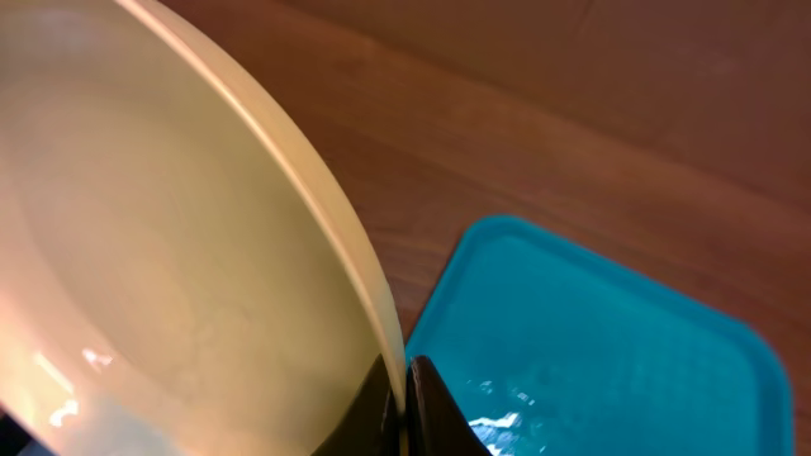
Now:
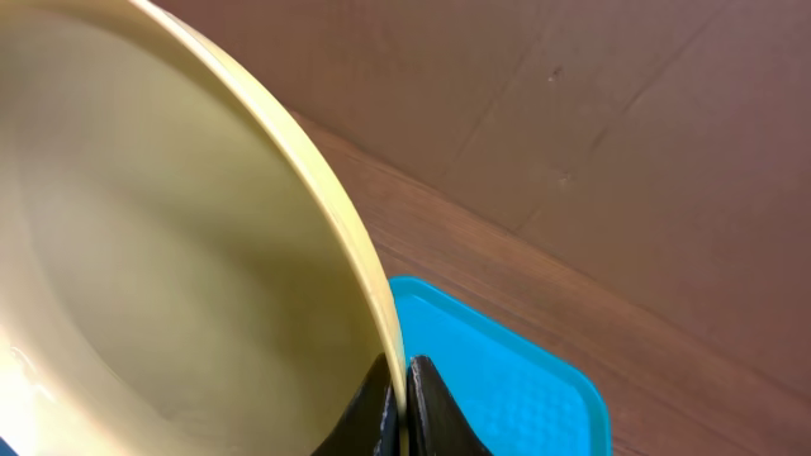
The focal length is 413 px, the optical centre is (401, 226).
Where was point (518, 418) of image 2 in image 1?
[651, 383]
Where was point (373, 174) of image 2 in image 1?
[460, 96]
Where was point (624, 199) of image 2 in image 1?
out of view
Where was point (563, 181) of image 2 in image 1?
[722, 67]
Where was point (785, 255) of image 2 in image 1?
out of view
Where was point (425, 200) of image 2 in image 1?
[526, 119]
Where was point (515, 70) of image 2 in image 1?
out of view
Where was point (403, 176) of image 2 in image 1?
[498, 93]
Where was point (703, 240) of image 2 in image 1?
out of view
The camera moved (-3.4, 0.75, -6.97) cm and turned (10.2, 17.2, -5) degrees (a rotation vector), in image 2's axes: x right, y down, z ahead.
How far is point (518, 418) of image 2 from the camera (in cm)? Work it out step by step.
Match in image 1: (651, 383)
Lens distortion: small
With the camera's turn undone = (651, 383) rotated by (-10.2, -17.2, 5) degrees = (501, 465)
Shift in y = 465 − 418 = 47 px
Pixels from centre = 465 − 226 = 239 px
Depth = (focal length × move down − pixels from centre × move ahead) / shift = (413 × 0.75 − 239 × (-6.97)) / 47 = (309.75 − (-1665.83)) / 47 = 1975.58 / 47 = 42.0 cm
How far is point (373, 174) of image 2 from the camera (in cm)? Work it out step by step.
Match in image 1: (460, 96)
Lens distortion: small
With the camera's turn undone = (460, 96) rotated by (-10.2, -17.2, 5) degrees = (343, 174)
Shift in x = 343 − 373 = -30 px
Pixels from centre = 343 − 401 = -58 px
Depth = (focal length × move right − pixels from centre × move ahead) / shift = (413 × (-3.4) − (-58) × (-6.97)) / (-30) = (-1404.2 − 404.26) / (-30) = -1808.46 / (-30) = 60.3 cm
